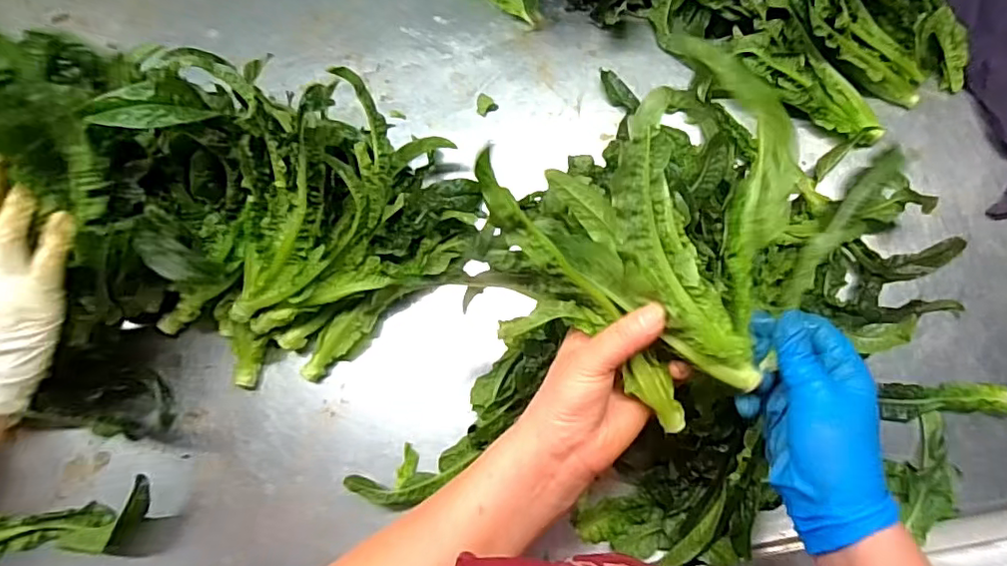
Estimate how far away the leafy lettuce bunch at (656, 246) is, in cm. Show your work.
Edge pixels: (486, 149), (762, 308)
Actual size ≈ 18.3 cm
Size in pixels = sqrt((762 - 486)^2 + (308 - 149)^2) = 319 px
Focal length ≈ 570 px
Distance = focal length * actual size / size in pixels = 570 * 18.3 / 319 = 32.7 cm
